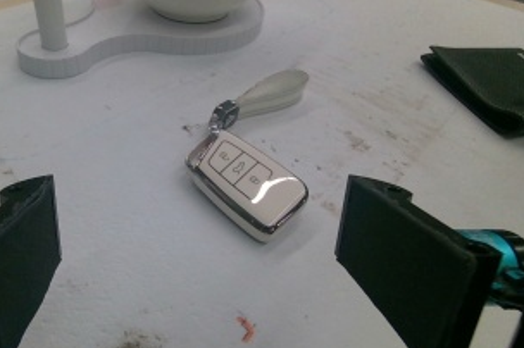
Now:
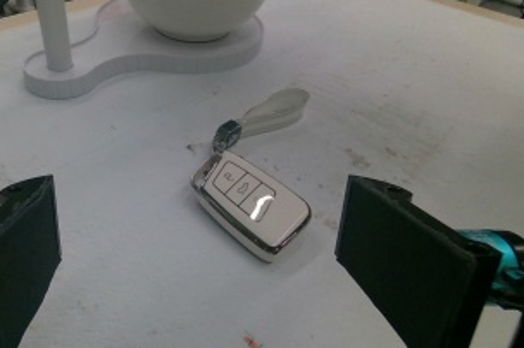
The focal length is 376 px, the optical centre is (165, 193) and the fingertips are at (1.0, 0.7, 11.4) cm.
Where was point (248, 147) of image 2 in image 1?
[245, 128]
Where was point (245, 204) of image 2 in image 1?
[240, 183]
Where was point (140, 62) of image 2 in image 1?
[137, 43]
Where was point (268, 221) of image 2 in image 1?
[263, 201]
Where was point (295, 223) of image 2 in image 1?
[291, 203]
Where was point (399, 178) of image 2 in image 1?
[398, 161]
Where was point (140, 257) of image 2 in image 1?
[133, 236]
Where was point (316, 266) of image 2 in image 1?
[312, 247]
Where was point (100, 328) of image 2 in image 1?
[91, 306]
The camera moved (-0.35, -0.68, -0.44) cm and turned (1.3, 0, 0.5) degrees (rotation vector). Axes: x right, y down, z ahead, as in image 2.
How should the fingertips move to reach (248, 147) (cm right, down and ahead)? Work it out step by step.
Match in image 1: (245, 128)
Lens distortion: small
Without the rotation = (245, 128) rotated by (-1.3, 0, -0.5) degrees = (244, 136)
Shift in y = 136 − 147 = -11 px
Pixels from centre = 136 − 193 = -57 px
Depth = (focal length × move down − pixels from centre × move ahead) ÷ shift = (376 × (-0.68) − (-57) × (-0.44)) ÷ (-11) = (-255.68 − 25.08) ÷ (-11) = -280.76 ÷ (-11) = 25.5 cm
Right of the camera = (x − centre x) × depth ÷ focal length = (248 − 165) × 25.5 ÷ 376 = 5.6 cm
Down from the camera = (y − centre y) × depth ÷ focal length = (147 − 193) × 25.5 ÷ 376 = -3.1 cm
From the fingertips = (right, down, depth) − fingertips = (5.6, -3.1, 25.5) − (1.0, 0.7, 11.4) = (4.6, -3.8, 14.1) cm
Is that point where the fingertips would close? no
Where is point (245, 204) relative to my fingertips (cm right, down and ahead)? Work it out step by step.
Match in image 1: (240, 183)
Lens distortion: small
Without the rotation = (240, 183) rotated by (-1.3, 0, -0.5) degrees = (240, 191)
Shift in y = 191 − 204 = -13 px
Pixels from centre = 191 − 193 = -2 px
Depth = (focal length × move down − pixels from centre × move ahead) ÷ shift = (376 × (-0.68) − (-2) × (-0.44)) ÷ (-13) = (-255.68 − 0.88) ÷ (-13) = -256.56 ÷ (-13) = 19.7 cm
Right of the camera = (x − centre x) × depth ÷ focal length = (245 − 165) × 19.7 ÷ 376 = 4.2 cm
Down from the camera = (y − centre y) × depth ÷ focal length = (204 − 193) × 19.7 ÷ 376 = 0.6 cm
From the fingertips = (right, down, depth) − fingertips = (4.2, 0.6, 19.7) − (1.0, 0.7, 11.4) = (3.2, -0.1, 8.3) cm
Is that point where the fingertips would close? no
